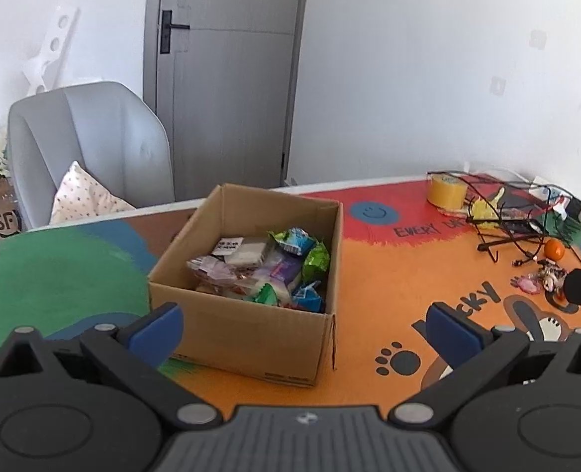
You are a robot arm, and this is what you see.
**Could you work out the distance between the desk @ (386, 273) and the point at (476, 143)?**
78.0 cm

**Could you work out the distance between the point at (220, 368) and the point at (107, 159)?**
78.4 cm

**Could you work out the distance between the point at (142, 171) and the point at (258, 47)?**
128.1 cm

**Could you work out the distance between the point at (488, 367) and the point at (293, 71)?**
219.8 cm

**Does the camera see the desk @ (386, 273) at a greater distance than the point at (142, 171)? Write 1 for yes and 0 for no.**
0

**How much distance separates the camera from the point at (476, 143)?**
103.8 cm

